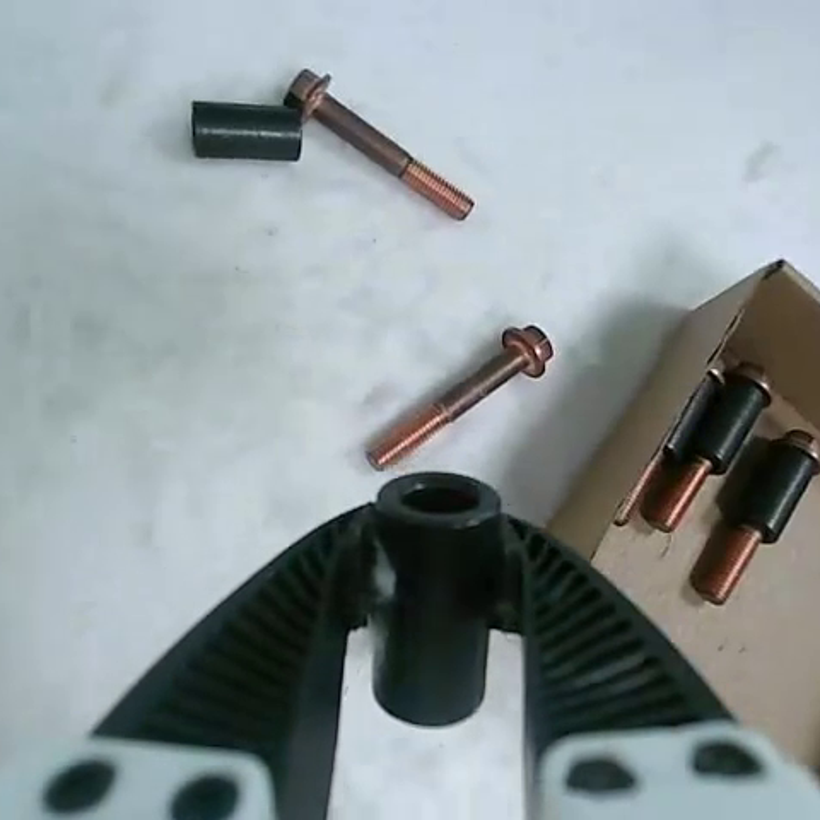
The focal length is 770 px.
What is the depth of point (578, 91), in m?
0.31
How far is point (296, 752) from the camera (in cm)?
8.0
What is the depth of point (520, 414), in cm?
27.0
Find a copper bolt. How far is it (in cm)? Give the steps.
Location: (306, 94)
Edge pixels: (294, 78), (458, 220)
Span in pixels = sqrt((458 - 294)^2 + (220 - 78)^2) = 217 px
Physical span ≈ 7.2 cm
Depth = focal length * physical span / span in pixels = 770 * 7.2 / 217 = 25.5 cm
